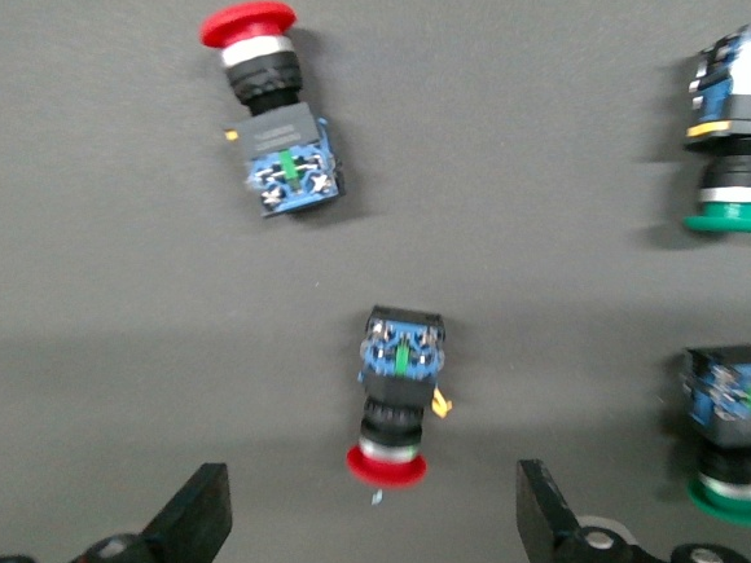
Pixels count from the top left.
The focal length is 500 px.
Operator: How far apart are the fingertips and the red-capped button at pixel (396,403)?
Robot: 6.0 centimeters
